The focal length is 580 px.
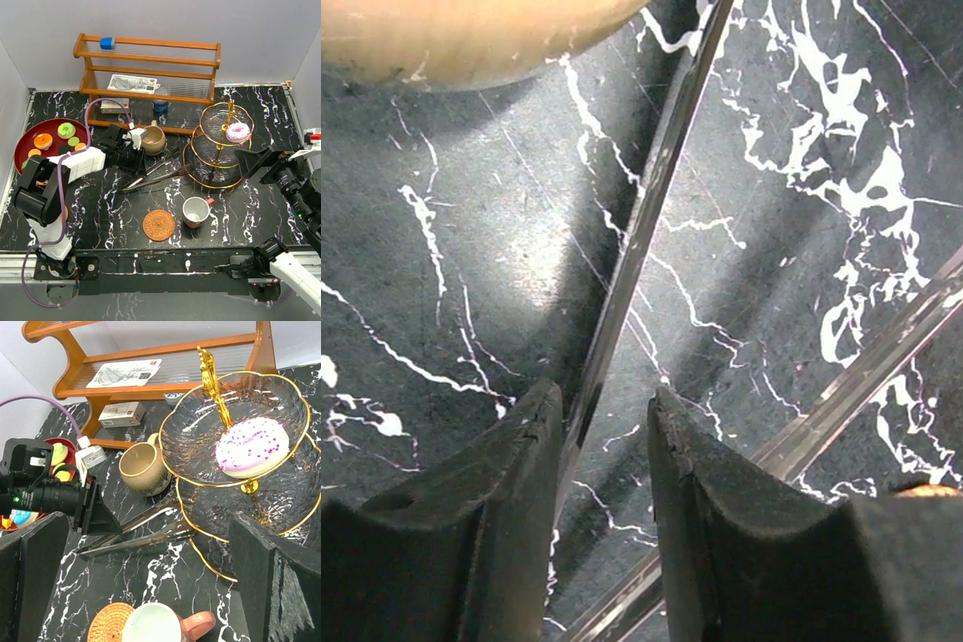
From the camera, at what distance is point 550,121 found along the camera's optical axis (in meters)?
0.145

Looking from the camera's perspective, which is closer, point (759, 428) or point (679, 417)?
point (679, 417)

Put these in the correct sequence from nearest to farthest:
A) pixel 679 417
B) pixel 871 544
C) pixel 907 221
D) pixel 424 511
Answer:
pixel 871 544, pixel 424 511, pixel 679 417, pixel 907 221

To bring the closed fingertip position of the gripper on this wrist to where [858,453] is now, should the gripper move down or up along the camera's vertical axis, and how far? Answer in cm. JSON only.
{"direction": "down", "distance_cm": 3.2}

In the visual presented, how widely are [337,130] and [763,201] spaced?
119 mm

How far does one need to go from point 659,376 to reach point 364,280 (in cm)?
8.8

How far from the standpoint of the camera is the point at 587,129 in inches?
5.91

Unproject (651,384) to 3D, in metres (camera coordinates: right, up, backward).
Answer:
(0.003, -0.019, -0.178)

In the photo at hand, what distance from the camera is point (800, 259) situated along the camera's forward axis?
7.54 inches

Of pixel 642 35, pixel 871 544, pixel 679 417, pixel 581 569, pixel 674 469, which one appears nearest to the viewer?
pixel 871 544

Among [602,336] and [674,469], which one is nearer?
[674,469]

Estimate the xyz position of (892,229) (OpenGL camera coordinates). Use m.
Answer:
(0.088, 0.032, -0.207)

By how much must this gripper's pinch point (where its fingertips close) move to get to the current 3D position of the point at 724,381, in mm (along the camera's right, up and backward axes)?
(37, -1, -41)

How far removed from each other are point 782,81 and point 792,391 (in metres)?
0.101

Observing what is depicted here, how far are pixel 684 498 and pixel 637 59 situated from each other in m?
0.116

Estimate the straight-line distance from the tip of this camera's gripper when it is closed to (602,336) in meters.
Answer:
0.021

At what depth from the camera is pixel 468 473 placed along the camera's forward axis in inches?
3.36

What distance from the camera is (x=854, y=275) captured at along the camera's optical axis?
0.204 meters

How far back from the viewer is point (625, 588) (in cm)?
19.2

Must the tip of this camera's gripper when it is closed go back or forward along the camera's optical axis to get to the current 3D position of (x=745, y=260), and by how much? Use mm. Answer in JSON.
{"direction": "forward", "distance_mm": 33}

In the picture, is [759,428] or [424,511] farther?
[759,428]

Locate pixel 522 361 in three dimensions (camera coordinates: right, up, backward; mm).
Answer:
(-33, -11, -157)

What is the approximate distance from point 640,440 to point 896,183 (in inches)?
4.87

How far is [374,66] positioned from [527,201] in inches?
2.74

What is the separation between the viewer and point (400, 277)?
138 millimetres

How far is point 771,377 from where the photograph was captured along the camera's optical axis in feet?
0.651

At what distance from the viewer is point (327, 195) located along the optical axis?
127 millimetres
